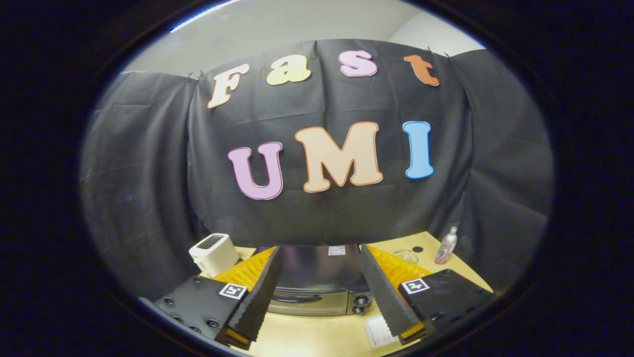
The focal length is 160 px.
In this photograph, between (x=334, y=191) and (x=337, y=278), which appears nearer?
(x=337, y=278)

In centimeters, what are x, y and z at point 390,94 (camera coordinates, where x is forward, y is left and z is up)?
(60.9, -33.5, 49.8)

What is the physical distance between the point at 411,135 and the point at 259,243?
1027 mm

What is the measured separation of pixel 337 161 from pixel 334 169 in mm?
41

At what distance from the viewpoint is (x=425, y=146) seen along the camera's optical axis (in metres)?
0.645

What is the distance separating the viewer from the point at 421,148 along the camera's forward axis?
64.8cm

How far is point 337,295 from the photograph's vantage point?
0.860 ft

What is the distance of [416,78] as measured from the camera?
0.567 metres

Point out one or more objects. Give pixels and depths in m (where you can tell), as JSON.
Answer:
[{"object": "slim bottle", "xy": [446, 246], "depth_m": 0.435}, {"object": "wooden table", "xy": [317, 334]}, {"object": "door handle", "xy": [294, 298]}, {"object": "toaster oven", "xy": [319, 277], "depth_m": 0.318}, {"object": "small clear glass dish", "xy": [406, 256]}, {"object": "white pop-up toaster", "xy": [214, 254], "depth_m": 0.474}]

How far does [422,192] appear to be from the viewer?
0.699m

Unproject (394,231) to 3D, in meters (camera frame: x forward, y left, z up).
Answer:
(0.752, -0.384, -0.275)

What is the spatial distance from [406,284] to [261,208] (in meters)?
0.797

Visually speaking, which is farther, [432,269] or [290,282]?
[432,269]

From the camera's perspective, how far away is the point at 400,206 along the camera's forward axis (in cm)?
72.3

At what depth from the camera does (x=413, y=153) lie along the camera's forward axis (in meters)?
0.659

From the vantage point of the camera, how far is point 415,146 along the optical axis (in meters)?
0.650

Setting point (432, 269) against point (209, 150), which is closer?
point (432, 269)

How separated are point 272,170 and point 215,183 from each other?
1.240ft
